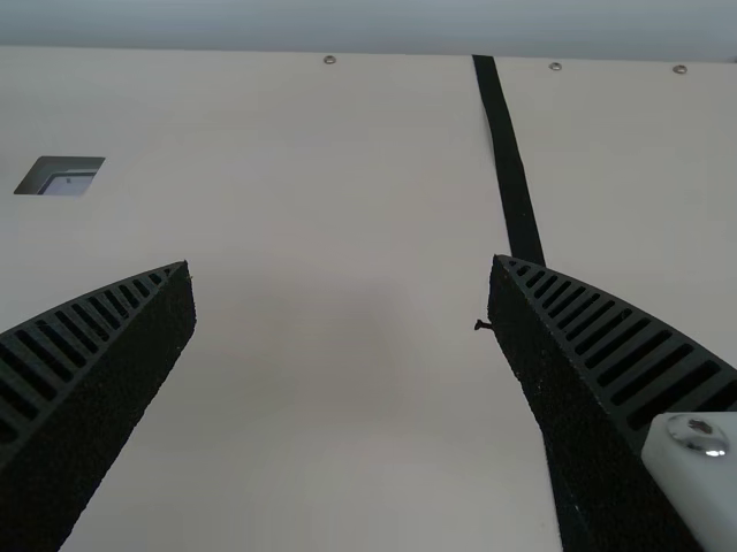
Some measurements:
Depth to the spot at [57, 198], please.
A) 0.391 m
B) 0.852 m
A
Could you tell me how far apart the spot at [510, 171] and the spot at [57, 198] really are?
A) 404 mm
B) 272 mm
A
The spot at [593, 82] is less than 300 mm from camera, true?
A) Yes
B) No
B
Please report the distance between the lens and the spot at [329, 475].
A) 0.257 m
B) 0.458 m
A
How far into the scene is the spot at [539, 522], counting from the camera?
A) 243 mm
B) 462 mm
A
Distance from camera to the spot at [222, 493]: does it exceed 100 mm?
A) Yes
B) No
A
